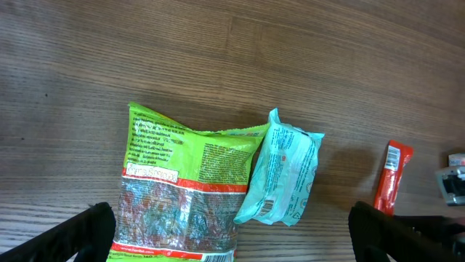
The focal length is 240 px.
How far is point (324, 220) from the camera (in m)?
0.309
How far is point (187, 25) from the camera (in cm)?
25.2
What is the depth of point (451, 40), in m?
0.356
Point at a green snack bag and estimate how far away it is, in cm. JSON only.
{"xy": [182, 196], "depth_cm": 23.2}
